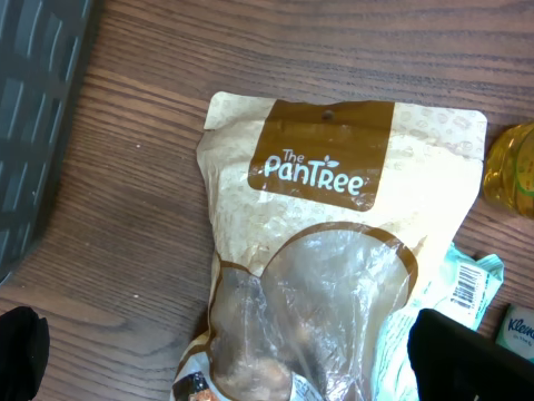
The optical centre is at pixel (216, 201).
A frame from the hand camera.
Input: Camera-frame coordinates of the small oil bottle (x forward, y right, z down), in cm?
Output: (19.9, 17.3, -1.3)
